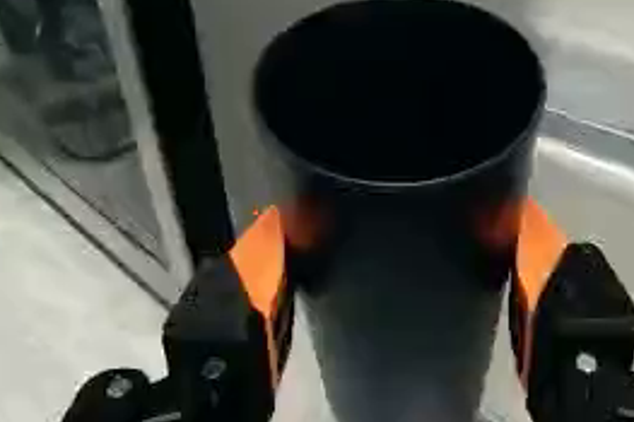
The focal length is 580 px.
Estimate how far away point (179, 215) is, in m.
0.294
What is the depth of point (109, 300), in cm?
40.5
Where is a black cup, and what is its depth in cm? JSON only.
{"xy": [398, 104], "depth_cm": 20.5}
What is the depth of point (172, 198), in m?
0.287
